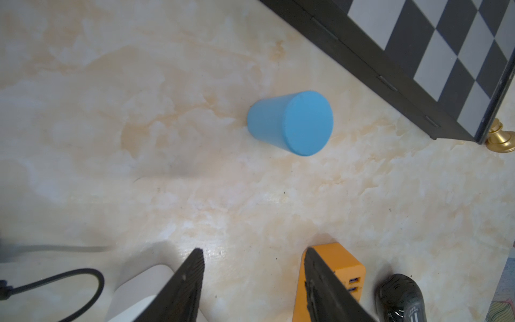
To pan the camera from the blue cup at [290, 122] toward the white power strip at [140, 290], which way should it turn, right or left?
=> left
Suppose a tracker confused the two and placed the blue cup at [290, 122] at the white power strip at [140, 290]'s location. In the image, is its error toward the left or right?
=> left
